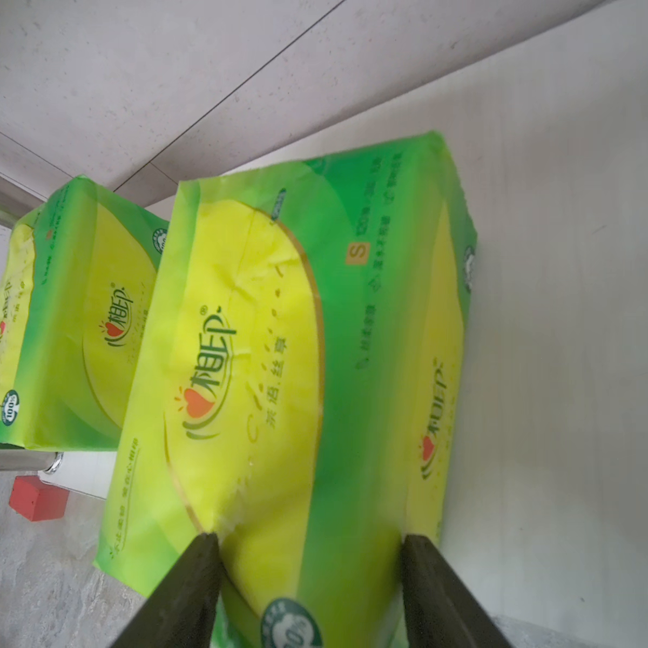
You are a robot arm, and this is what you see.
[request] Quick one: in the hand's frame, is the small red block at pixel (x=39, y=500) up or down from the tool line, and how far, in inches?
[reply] down: 7.9 in
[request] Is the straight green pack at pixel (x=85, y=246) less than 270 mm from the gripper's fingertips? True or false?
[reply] true
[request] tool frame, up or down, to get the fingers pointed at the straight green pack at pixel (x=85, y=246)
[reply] up
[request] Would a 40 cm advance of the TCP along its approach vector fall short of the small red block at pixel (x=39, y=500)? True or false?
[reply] false
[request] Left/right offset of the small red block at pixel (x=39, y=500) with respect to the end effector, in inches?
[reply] left: 10.5 in
